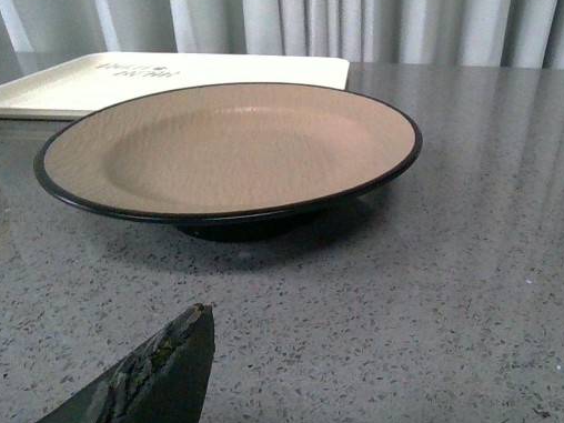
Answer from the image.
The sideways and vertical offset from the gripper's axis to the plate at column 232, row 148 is 0.092 m to the left and 0.047 m down.
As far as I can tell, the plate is 0.320 m from the camera.
